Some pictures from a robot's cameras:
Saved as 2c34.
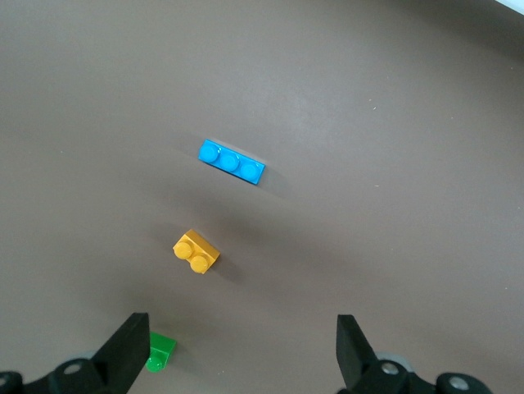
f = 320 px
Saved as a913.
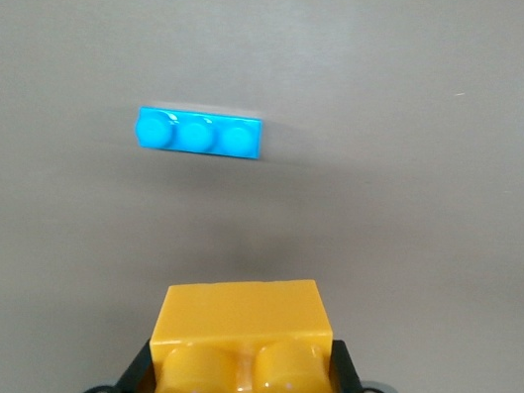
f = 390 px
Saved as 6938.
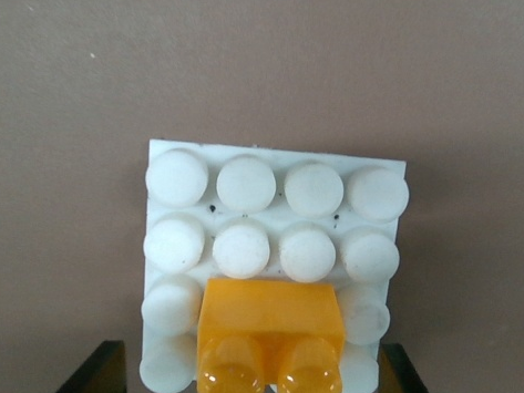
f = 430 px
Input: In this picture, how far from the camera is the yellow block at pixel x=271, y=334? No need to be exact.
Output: 7 inches
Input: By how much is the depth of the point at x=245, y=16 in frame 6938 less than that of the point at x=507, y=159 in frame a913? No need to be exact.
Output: 6 inches
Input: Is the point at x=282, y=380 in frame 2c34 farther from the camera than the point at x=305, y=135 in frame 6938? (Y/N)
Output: Y
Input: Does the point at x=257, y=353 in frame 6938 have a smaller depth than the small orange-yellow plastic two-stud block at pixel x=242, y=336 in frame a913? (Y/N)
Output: N
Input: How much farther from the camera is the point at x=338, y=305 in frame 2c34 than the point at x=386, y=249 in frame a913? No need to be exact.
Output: 6 inches
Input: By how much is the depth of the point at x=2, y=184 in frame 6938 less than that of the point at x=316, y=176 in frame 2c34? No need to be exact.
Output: 11 inches
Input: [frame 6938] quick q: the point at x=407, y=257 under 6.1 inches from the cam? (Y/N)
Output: N
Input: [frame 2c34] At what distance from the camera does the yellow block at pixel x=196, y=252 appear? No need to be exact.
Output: 19 inches
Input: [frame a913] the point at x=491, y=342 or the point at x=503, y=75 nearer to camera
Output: the point at x=503, y=75
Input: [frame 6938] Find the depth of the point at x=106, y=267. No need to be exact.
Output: 9 inches
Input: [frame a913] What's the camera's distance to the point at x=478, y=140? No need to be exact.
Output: 14 inches
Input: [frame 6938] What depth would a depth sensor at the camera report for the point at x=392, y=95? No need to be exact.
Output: 8 inches
